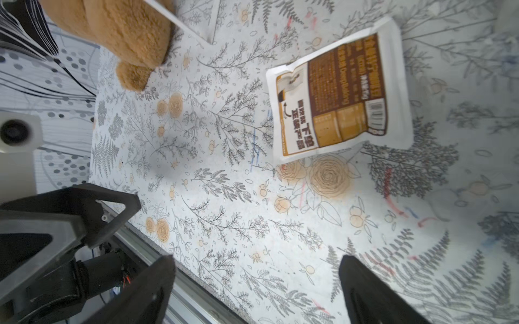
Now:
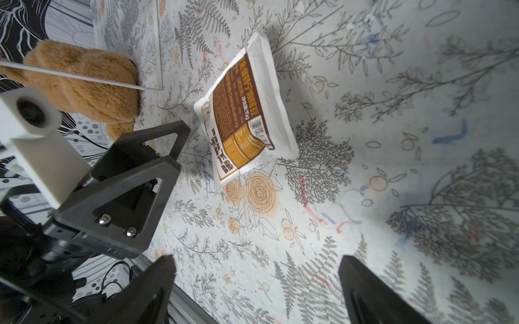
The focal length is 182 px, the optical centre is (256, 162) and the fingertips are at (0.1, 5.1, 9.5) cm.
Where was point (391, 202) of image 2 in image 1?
[488, 207]
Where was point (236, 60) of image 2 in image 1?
[356, 37]
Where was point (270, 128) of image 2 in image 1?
[391, 113]
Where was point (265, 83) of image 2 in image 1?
[391, 69]
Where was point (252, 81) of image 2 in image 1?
[378, 63]
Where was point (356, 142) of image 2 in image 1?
[464, 148]
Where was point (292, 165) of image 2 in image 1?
[380, 156]
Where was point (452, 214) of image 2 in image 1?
out of view
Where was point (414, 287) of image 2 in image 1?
[491, 282]
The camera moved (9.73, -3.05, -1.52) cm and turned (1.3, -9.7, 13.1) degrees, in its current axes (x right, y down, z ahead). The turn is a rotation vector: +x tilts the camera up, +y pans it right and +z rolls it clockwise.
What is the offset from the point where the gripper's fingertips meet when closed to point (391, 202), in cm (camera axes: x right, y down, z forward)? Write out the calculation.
Match in image 1: (488, 207)
Lens distortion: small
Corrected for the turn = (488, 207) rotated by (-1.3, 9.7, -13.1) degrees = (600, 151)
Parallax in x = 600 - 391 = 209 px
Pixels from centre = 600 - 256 = 344 px
Depth = (focal length × move right - pixels from centre × move ahead) / parallax = (182 × 9.73 - 344 × (-1.52)) / 209 = (1770.86 - (-522.88)) / 209 = 2293.74 / 209 = 11.0 cm
Right of the camera = (x - centre x) × depth / focal length = (391 - 256) × 11.0 / 182 = 8.2 cm
Down from the camera = (y - centre y) × depth / focal length = (202 - 162) × 11.0 / 182 = 2.4 cm
From the fingertips = (right, down, depth) - fingertips = (8.2, 2.4, 11.0) - (0.1, 5.1, 9.5) = (8.1, -2.7, 1.5) cm
Between the fingers? no
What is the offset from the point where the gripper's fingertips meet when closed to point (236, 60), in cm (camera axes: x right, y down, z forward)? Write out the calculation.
Match in image 1: (356, 37)
Lens distortion: small
Corrected for the turn = (356, 37) rotated by (-1.3, 9.7, -13.1) degrees = (363, 6)
Parallax in x = 363 - 236 = 127 px
Pixels from centre = 363 - 256 = 107 px
Depth = (focal length × move right - pixels from centre × move ahead) / parallax = (182 × 9.73 - 107 × (-1.52)) / 127 = (1770.86 - (-162.64)) / 127 = 1933.5 / 127 = 15.2 cm
Right of the camera ≈ -1.7 cm
Down from the camera ≈ -7.9 cm
From the fingertips = (right, down, depth) - fingertips = (-1.7, -7.9, 15.2) - (0.1, 5.1, 9.5) = (-1.8, -13.0, 5.7) cm
Between the fingers? no
